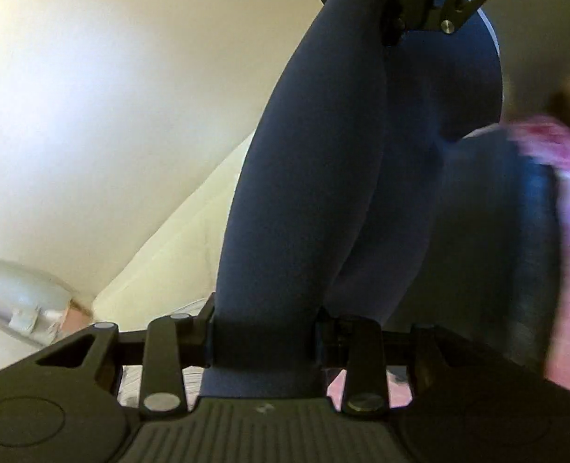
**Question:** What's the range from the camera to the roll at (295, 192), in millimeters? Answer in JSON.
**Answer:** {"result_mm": 118}

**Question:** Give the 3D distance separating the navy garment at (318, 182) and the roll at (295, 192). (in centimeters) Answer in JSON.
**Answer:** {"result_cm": 0.9}

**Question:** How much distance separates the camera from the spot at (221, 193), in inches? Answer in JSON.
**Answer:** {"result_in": 31.3}

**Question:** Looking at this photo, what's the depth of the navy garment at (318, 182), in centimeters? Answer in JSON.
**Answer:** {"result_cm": 11.8}

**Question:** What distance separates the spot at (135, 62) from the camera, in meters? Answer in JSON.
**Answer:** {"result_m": 0.652}

